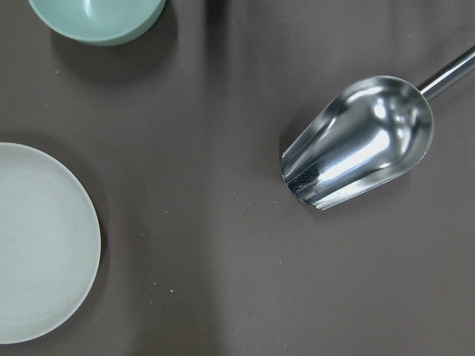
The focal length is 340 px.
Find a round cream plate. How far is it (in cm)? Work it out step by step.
Position in the image: (36, 245)
Edges: (50, 156), (50, 331)
Apparent span = 331 - 156 = 175 px
True span ≈ 17.6 cm
Depth = focal length × true span / apparent span = 340 × 17.6 / 175 = 34.2 cm
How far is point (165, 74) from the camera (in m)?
0.362
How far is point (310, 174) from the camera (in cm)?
34.4
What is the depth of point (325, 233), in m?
0.358
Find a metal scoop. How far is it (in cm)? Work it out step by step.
Position in the image: (356, 142)
Edges: (362, 80), (407, 171)
Apparent span = √((407 - 362)² + (171 - 80)²) = 102 px
True span ≈ 9.6 cm
Depth = focal length × true span / apparent span = 340 × 9.6 / 102 = 32.0 cm
